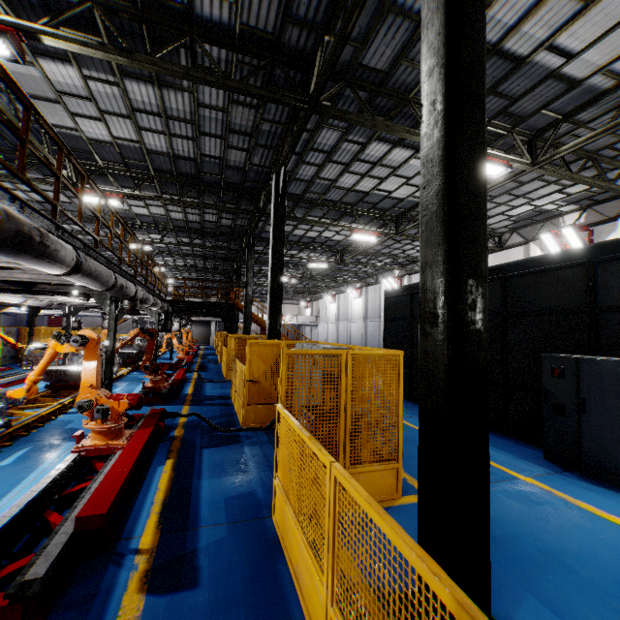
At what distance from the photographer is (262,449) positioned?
6523mm

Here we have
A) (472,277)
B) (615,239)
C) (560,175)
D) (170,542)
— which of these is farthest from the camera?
(560,175)

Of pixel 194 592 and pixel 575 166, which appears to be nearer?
pixel 194 592

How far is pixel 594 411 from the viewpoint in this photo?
5.73 metres

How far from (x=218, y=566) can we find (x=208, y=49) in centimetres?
999

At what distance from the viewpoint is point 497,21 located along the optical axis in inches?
259

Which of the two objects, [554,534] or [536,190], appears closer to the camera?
[554,534]

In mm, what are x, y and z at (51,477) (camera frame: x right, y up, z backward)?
(-3572, -2312, -4289)

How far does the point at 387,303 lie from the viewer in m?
13.9

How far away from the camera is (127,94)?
29.4ft

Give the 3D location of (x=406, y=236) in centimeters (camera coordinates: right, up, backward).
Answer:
(540, 410, -1736)

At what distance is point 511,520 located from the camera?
4277 mm

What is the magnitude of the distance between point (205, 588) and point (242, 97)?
10.7m

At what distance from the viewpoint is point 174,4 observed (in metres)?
6.36

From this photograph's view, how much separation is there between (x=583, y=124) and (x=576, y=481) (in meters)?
10.2

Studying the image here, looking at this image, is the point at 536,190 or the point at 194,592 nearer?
the point at 194,592

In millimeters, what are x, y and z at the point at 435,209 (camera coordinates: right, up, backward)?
(1142, 913, -2822)

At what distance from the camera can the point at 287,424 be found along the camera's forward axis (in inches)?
149

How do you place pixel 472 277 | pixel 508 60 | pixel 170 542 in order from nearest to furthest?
pixel 472 277 < pixel 170 542 < pixel 508 60

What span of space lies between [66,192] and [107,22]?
1242cm

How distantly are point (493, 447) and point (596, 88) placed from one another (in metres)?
9.68

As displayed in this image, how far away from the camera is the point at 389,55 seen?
7.45 metres

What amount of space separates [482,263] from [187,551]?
4324 mm
